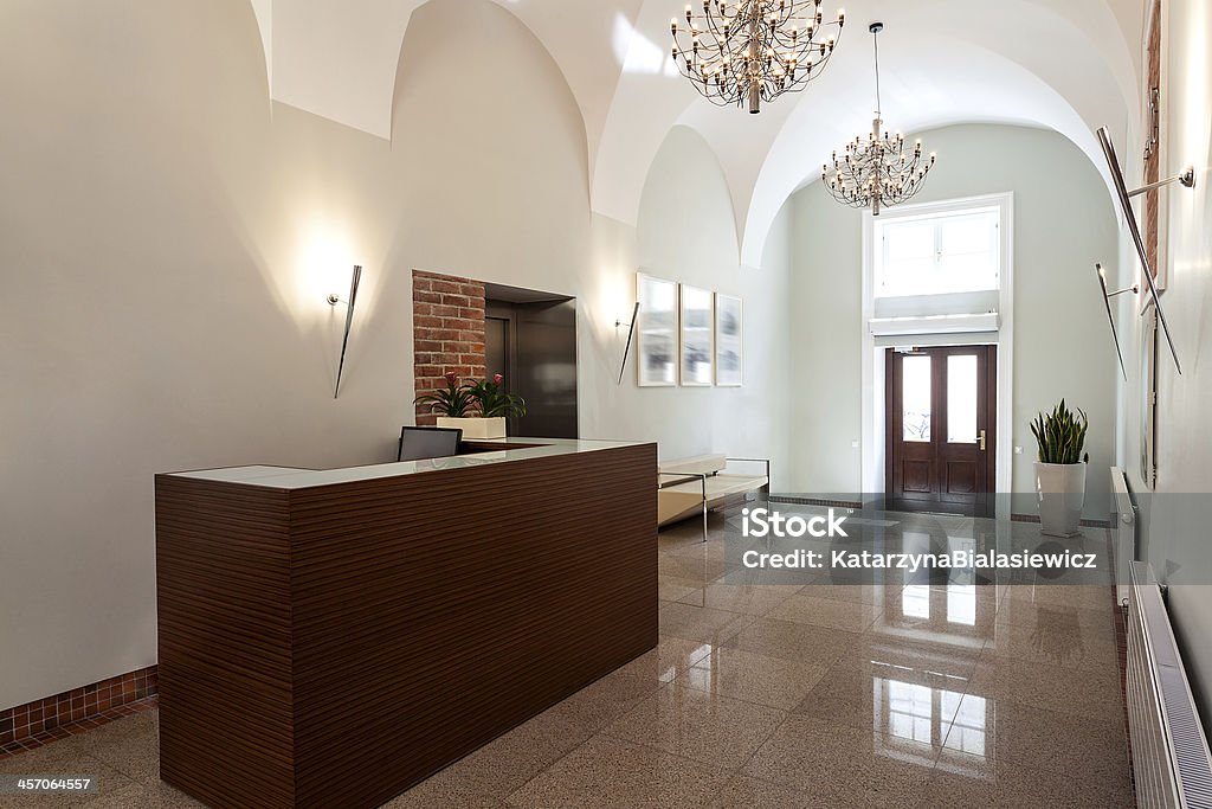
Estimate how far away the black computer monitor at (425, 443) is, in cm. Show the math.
Opposite edges: (398, 443), (461, 443)
Real size ≈ 36.1 cm
Size in the image = 461 − 398 = 63 px
Focal length ≈ 750 px
Depth = focal length × real size ÷ size in the image = 750 × 36.1 ÷ 63 = 429.8 cm
